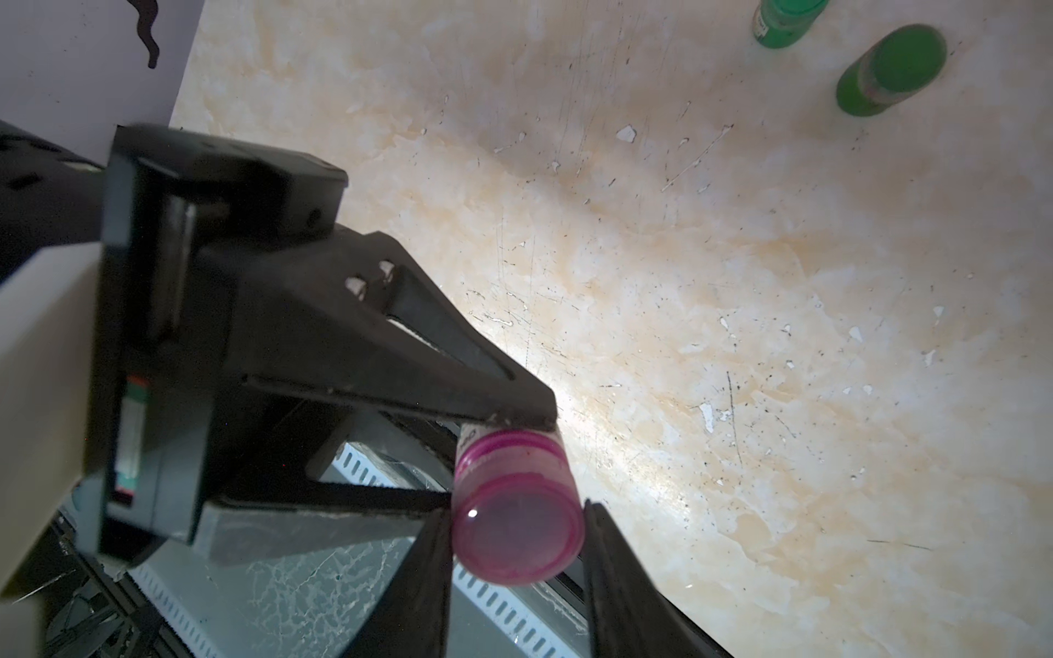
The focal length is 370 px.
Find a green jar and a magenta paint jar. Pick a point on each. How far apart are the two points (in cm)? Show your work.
Green jar: at (901, 64), depth ~ 19.8 cm
Magenta paint jar: at (517, 505), depth ~ 8.9 cm
Gap in the image plane ~ 26.7 cm
Depth gap = 19.8 - 8.9 = 10.9 cm
Distance = sqrt(gap in the image plane**2 + depth gap**2) = sqrt(26.7**2 + 10.9**2) = 28.8 cm
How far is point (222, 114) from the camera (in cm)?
38.5
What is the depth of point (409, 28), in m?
0.315
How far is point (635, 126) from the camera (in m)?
0.270
